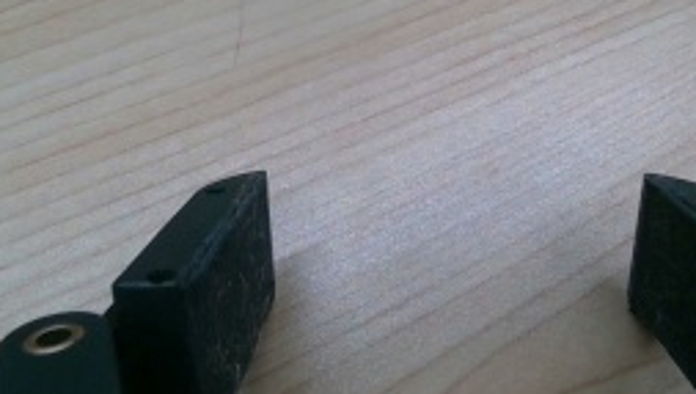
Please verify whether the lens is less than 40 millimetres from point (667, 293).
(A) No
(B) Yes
A
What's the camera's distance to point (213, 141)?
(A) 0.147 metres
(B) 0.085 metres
A
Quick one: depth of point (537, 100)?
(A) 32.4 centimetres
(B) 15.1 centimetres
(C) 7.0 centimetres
B
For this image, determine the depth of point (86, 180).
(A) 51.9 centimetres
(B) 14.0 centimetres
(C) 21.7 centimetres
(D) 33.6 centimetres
B
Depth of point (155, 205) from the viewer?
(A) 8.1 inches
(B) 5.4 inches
B
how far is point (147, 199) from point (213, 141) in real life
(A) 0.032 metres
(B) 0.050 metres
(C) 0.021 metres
C
